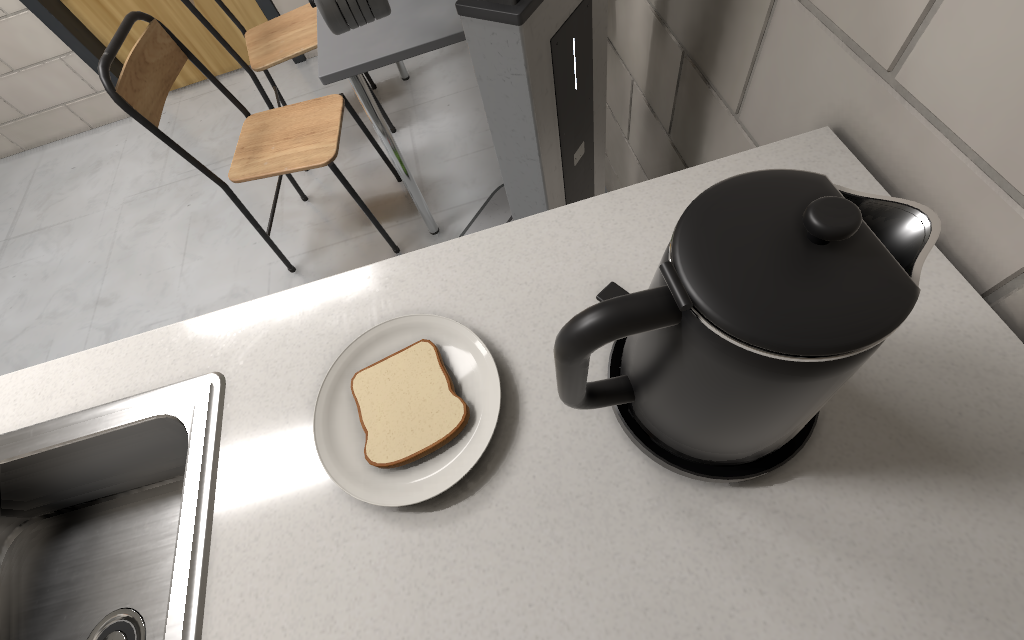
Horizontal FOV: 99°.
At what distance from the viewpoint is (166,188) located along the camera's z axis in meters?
2.21

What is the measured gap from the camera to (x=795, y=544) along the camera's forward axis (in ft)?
1.16

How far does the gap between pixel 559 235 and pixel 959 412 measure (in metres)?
0.40

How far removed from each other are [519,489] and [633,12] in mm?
1093

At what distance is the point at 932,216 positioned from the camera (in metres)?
0.23

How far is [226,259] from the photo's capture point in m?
1.91

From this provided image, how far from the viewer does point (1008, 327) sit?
15.69 inches

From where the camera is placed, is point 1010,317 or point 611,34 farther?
point 611,34

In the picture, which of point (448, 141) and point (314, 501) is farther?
point (448, 141)

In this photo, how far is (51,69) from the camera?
229.9 cm

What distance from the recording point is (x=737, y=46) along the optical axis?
0.68 meters

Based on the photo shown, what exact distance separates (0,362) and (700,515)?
9.064 feet

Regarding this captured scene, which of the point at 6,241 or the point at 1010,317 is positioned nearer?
the point at 1010,317

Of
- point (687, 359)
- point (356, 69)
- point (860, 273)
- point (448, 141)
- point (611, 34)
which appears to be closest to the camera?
point (860, 273)

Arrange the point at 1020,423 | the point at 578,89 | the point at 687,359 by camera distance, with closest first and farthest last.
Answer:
the point at 687,359
the point at 1020,423
the point at 578,89

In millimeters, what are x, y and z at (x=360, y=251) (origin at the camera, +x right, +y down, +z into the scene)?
(-619, -280, 1795)

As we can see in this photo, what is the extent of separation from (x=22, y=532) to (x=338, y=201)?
5.060ft

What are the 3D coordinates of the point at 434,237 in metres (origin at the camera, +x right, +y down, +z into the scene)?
(-0.311, -0.331, 1.761)

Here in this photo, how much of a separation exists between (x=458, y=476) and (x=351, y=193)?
1.31 m

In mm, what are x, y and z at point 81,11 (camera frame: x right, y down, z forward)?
(-2177, -1560, 2220)

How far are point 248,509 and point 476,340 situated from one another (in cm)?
28.6

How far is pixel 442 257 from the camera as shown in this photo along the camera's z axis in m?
0.55

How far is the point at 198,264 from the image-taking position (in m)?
1.92
